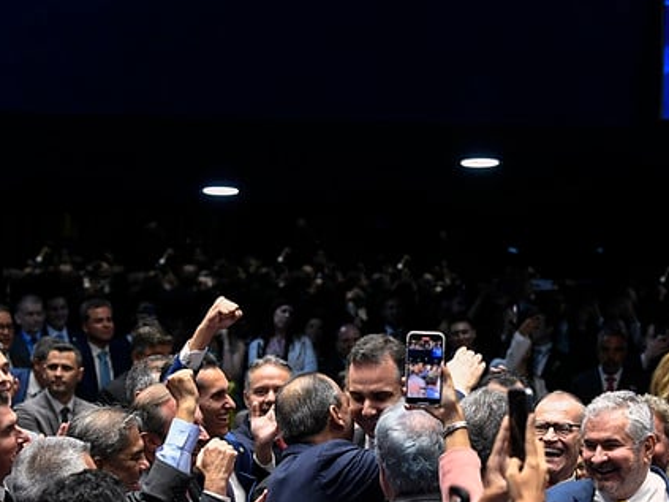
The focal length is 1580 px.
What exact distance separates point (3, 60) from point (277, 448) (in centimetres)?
446

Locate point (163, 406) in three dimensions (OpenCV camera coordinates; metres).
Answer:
(-0.63, 0.57, 5.82)

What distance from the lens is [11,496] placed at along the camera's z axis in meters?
4.83

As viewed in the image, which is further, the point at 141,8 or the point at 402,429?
the point at 141,8

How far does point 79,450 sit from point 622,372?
701 cm

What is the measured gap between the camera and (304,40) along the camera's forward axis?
1064cm

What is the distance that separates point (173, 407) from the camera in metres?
5.82

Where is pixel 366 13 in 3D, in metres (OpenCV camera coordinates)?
(0.21, -1.58, 10.62)

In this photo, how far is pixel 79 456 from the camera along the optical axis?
466cm

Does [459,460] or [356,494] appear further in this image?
[356,494]

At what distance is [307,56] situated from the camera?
10.6 meters

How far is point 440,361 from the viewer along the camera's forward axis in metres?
4.80

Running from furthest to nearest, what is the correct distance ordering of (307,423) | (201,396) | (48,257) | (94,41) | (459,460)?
(48,257) > (94,41) > (201,396) > (307,423) > (459,460)

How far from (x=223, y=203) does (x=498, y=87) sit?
630 cm

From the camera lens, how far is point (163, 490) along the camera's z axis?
15.5ft

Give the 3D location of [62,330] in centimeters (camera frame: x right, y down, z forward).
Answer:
(-201, 59, 1175)

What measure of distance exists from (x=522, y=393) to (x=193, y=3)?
7.83 meters

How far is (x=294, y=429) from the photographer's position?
5.53m

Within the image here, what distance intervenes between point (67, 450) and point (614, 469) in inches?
67.4

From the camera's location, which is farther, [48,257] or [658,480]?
[48,257]

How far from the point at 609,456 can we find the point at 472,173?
8.41 metres

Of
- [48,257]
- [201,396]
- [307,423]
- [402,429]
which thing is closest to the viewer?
[402,429]

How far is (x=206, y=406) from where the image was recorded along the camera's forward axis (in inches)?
257
